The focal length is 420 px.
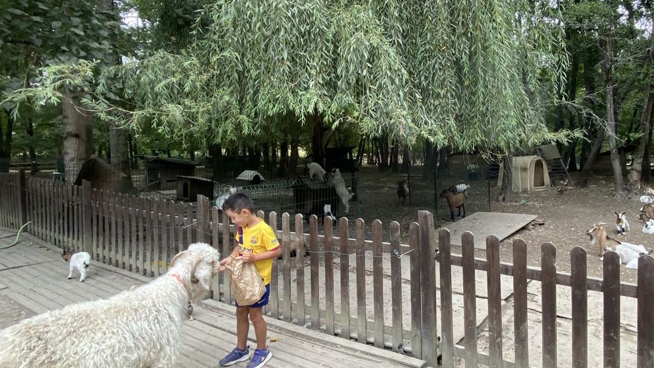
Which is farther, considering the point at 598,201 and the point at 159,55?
the point at 598,201

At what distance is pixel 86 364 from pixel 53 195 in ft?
22.5

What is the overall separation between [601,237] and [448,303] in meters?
5.68

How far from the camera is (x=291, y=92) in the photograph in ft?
19.0

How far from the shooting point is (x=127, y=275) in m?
6.57

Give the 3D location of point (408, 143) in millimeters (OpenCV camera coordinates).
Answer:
(1208, -600, 5974)

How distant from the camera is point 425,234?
3418 millimetres

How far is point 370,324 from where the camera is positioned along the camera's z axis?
413 centimetres

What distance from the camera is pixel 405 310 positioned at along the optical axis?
4.68 meters

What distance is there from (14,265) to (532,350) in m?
7.70

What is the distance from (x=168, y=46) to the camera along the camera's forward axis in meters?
9.73

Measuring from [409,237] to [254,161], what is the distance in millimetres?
16168

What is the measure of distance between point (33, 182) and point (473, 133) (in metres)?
8.51

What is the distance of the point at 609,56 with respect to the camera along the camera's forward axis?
13154 millimetres

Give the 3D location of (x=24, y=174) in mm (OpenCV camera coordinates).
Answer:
(-6126, -249, 9821)

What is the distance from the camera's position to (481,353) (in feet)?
10.7

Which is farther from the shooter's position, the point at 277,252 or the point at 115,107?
the point at 115,107

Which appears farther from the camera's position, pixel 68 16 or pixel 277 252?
pixel 68 16

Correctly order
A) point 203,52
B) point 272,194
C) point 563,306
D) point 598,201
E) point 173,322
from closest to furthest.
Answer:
1. point 173,322
2. point 563,306
3. point 203,52
4. point 272,194
5. point 598,201

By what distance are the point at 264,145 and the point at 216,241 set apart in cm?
1118

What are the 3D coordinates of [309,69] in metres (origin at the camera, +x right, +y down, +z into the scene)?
(-0.20, -1.58, 5.82)

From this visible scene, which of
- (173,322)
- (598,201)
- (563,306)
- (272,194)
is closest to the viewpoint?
(173,322)

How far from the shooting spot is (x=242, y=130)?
281 inches
